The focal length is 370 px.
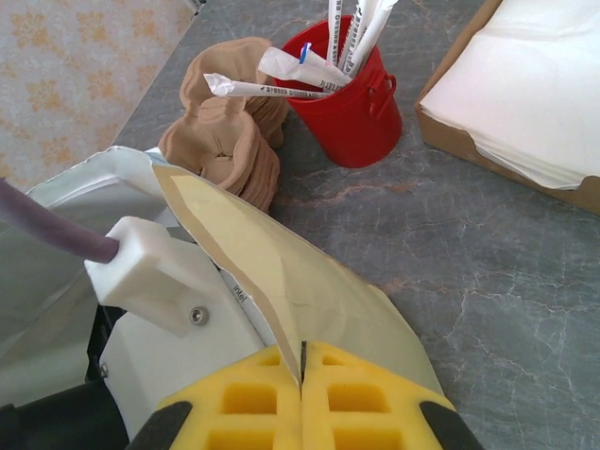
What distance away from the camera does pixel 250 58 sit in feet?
1.37

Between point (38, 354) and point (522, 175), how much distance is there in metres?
0.33

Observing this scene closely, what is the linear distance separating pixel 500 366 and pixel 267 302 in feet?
0.86

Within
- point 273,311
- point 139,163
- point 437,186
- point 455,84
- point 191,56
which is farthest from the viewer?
point 191,56

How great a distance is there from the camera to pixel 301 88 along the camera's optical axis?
1.147 ft

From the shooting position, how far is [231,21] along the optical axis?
61.6 centimetres

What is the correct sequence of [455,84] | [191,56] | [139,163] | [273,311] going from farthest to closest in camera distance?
1. [191,56]
2. [455,84]
3. [139,163]
4. [273,311]

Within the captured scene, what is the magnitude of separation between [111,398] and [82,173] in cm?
8.1

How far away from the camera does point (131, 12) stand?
662mm

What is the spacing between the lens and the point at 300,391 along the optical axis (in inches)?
2.65

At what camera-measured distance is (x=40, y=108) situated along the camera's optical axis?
60.8cm

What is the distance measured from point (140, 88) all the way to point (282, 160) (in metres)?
0.45

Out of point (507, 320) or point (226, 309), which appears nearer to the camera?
point (226, 309)

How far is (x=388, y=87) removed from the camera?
0.33 meters

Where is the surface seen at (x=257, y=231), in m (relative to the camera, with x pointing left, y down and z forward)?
(0.012, 0.002, 0.100)

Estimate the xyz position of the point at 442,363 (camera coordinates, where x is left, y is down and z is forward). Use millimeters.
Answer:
(-115, 111, 296)

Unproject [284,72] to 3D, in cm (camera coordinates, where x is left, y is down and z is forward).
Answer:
(0.9, -9.1, 21.8)

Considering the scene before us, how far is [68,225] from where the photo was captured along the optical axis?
0.09m

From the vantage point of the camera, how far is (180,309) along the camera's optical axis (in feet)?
0.37

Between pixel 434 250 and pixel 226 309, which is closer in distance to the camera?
pixel 226 309

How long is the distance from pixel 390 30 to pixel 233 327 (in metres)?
0.46

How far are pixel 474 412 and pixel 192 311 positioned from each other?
258mm

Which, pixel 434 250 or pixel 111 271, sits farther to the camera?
pixel 434 250
